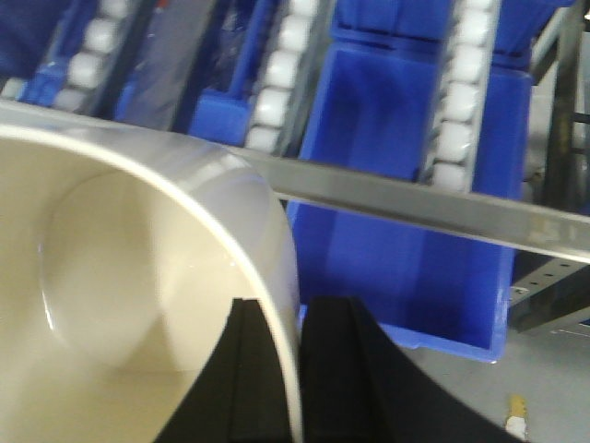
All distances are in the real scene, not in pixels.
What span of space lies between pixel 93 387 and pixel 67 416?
0.042 ft

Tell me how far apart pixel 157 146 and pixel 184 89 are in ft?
1.001

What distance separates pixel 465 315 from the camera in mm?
797

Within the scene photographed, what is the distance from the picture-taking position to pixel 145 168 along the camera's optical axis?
0.085 m

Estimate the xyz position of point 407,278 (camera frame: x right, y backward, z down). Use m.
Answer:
(0.214, -0.859, 0.135)

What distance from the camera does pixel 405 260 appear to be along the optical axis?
0.865 meters

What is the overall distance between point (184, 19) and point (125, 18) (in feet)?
0.178

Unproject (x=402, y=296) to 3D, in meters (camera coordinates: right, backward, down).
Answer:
(0.202, -0.854, 0.168)

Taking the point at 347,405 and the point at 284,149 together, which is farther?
the point at 284,149

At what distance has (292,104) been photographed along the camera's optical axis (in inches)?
15.82

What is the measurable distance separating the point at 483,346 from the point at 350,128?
0.462m

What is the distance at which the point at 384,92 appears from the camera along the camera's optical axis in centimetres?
86.1

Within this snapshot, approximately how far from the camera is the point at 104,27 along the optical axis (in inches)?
15.97

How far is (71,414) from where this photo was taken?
15.4 centimetres

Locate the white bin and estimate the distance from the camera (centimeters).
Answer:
(119, 276), 16.6 centimeters

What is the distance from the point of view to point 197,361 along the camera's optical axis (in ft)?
0.557

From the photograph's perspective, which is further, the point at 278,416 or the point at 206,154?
the point at 206,154

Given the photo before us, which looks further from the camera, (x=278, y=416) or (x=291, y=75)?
(x=291, y=75)
